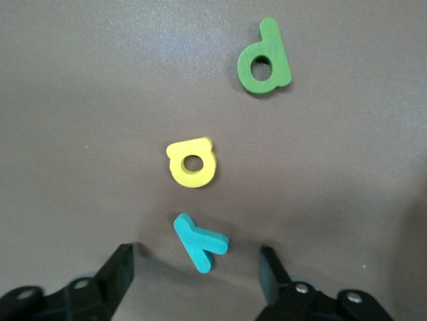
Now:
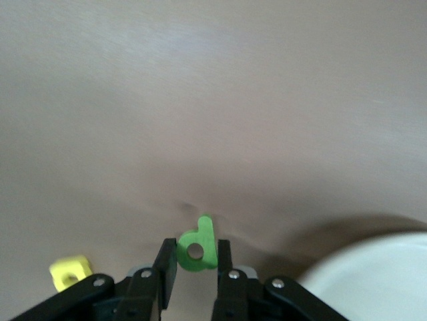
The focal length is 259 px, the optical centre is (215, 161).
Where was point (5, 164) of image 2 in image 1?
[116, 10]
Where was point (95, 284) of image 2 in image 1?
on the gripper
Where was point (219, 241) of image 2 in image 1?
on the gripper
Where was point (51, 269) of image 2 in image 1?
[168, 149]
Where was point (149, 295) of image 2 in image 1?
on the gripper
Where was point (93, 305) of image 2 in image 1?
on the gripper
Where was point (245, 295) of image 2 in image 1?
on the gripper
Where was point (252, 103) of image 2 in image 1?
out of view
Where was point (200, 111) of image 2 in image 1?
out of view
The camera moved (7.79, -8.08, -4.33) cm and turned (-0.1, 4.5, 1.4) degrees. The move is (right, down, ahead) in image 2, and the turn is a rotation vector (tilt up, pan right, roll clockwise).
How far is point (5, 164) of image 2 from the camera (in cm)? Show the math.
In image 1: (116, 10)
Lens distortion: small
Corrected for the turn = (116, 10) rotated by (0.1, -4.5, -1.4) degrees = (88, 7)
Shift in y = 7 − 164 = -157 px
Pixels from centre = 7 − 161 = -154 px
Depth = (focal length × move down − pixels from centre × move ahead) / shift = (259 × (-8.08) − (-154) × (-4.33)) / (-157) = (-2092.72 − 666.82) / (-157) = -2759.54 / (-157) = 17.6 cm
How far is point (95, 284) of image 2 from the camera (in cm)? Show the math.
In image 1: it moves with the camera, so can't triangulate
Depth by eye ≈ 10.8 cm
